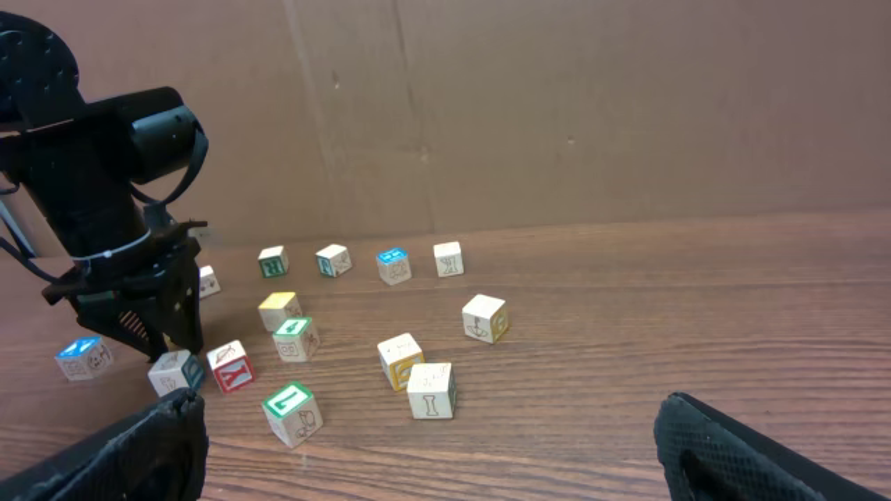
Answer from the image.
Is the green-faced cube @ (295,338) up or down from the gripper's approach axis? down
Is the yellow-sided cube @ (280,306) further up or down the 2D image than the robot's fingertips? up
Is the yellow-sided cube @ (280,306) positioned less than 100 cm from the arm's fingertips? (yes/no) yes
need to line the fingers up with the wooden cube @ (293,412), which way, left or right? left
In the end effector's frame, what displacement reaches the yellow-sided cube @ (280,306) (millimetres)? 169 mm to the left, then 178 mm down, then 327 mm forward
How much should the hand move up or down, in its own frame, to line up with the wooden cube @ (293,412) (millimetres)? 174 mm down
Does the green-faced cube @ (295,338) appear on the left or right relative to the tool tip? left
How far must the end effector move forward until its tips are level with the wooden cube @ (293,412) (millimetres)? 176 mm
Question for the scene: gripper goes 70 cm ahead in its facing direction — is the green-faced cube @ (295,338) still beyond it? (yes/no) no
